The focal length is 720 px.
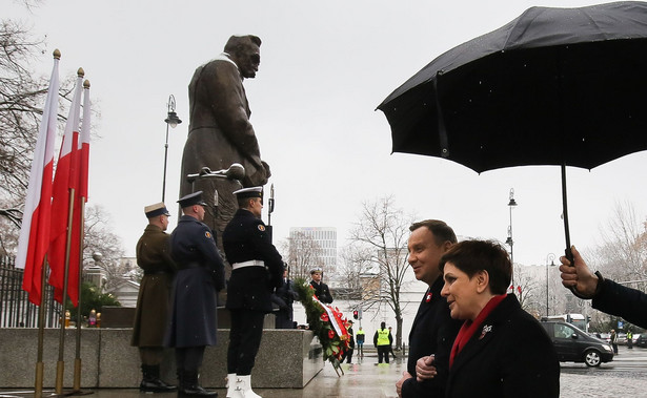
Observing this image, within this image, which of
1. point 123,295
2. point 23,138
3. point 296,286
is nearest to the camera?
point 296,286

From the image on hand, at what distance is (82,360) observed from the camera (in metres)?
8.36

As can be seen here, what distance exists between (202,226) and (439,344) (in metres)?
4.08

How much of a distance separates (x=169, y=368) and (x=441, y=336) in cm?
543

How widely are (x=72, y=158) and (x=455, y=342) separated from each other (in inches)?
240

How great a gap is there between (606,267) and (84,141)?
3015 inches

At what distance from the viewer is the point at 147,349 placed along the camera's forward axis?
773 centimetres

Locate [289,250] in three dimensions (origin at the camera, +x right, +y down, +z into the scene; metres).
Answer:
(-3.52, 5.38, 74.94)

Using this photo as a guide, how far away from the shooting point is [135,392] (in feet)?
25.7

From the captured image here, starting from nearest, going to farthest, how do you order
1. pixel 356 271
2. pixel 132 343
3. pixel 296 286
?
pixel 132 343 < pixel 296 286 < pixel 356 271

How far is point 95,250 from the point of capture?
55594mm

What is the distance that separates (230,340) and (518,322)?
4.38 meters

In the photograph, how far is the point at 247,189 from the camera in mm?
6812

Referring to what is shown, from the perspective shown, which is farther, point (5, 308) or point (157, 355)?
point (5, 308)

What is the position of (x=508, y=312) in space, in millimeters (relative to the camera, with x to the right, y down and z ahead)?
(734, 450, 2844)

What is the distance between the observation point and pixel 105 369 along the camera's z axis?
27.4 ft

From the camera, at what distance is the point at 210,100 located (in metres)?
9.68

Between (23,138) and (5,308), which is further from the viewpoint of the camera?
(23,138)

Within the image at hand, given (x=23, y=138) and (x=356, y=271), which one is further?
(x=356, y=271)

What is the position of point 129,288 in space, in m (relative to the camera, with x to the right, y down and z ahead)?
(-16.44, 7.59, 60.94)

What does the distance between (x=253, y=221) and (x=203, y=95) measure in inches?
140

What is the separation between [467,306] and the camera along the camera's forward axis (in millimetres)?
3018

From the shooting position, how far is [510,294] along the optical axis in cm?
305
